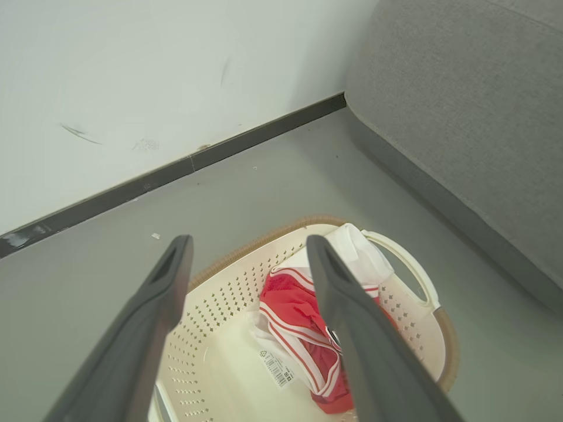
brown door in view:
no
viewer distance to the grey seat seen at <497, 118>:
34cm
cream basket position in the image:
<227, 292>
